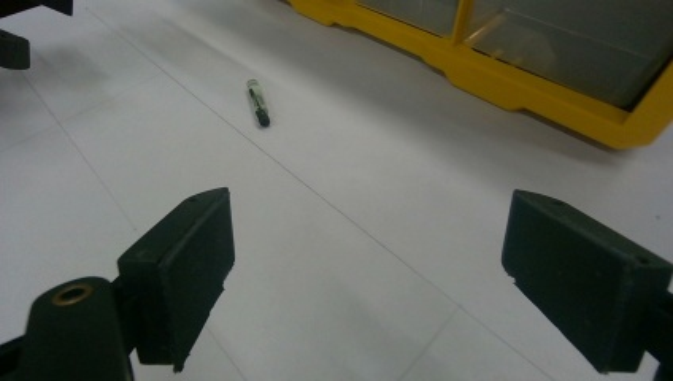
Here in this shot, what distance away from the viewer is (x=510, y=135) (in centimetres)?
23.3

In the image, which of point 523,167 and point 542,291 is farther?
point 523,167

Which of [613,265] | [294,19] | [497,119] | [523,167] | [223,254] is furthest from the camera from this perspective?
[294,19]

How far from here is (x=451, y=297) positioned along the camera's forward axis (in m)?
0.170

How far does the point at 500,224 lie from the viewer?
19.2 centimetres

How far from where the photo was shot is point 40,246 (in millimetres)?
203

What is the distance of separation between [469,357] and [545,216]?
9.9 cm

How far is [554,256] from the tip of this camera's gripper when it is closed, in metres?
0.054

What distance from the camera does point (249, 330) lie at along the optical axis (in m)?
0.167

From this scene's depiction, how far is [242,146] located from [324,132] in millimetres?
59

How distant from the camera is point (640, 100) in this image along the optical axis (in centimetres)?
19.4

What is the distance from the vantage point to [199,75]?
30.2 cm

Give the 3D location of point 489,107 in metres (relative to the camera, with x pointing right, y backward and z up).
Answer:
(0.112, -0.250, 0.060)

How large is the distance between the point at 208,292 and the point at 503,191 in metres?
0.182

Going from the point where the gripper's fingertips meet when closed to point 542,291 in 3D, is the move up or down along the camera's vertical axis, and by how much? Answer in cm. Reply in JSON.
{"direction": "down", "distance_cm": 1.8}

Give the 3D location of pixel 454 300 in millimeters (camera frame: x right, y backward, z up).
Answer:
(58, -169, -54)

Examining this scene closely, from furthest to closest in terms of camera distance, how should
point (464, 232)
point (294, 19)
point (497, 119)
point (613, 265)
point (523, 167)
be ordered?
point (294, 19)
point (497, 119)
point (523, 167)
point (464, 232)
point (613, 265)

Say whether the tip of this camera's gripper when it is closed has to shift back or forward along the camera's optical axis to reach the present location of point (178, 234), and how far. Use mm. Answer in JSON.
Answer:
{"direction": "back", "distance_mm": 40}

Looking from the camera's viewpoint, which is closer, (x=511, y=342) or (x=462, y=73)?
(x=511, y=342)

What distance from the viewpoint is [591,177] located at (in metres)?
0.207

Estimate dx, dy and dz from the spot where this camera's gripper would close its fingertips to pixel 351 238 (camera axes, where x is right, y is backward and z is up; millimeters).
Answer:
(0, -81, -21)

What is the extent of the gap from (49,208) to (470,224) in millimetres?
261

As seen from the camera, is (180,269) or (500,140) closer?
(180,269)

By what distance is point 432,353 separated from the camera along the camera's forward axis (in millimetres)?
155

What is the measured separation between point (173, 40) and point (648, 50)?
370 millimetres

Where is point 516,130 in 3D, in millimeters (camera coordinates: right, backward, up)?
(123, -235, 40)

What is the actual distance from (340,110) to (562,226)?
7.92 inches
